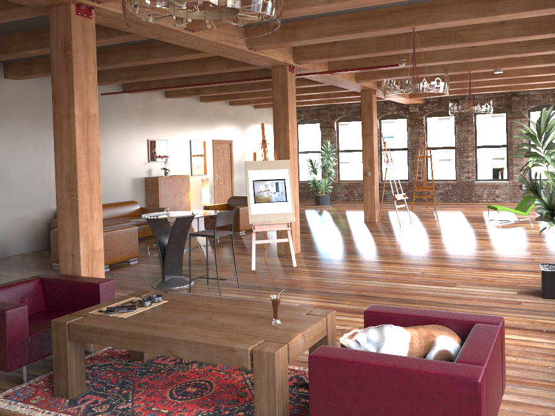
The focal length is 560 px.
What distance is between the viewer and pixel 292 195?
8433 millimetres

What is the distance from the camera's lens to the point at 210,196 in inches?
614

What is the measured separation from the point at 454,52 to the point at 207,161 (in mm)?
8072

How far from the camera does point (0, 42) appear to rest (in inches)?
303

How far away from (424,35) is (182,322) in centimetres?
588

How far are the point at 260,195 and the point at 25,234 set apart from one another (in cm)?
484

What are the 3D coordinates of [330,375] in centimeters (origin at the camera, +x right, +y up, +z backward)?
(27, -85, -293)

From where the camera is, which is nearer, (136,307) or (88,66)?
(136,307)

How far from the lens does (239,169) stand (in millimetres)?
16940

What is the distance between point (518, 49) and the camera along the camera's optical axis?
865 centimetres

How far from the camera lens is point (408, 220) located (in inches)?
522

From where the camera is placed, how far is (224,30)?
321 centimetres

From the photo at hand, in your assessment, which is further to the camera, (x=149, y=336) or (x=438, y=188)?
(x=438, y=188)

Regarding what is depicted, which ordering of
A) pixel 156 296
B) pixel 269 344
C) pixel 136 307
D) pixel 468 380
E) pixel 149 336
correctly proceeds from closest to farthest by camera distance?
1. pixel 468 380
2. pixel 269 344
3. pixel 149 336
4. pixel 136 307
5. pixel 156 296

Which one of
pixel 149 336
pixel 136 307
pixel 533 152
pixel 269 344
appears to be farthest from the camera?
pixel 533 152

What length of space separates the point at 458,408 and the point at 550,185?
14.9ft

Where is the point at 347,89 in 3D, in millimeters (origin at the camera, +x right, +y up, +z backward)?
(1649, 2787, -13089)

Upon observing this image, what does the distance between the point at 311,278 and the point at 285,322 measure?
3811mm

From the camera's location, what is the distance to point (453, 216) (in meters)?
13.8

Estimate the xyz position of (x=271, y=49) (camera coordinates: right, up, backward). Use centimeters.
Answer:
(-10, 234, -820)

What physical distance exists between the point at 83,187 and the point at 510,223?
386 inches

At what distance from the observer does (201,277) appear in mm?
7102

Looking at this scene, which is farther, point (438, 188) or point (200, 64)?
point (438, 188)
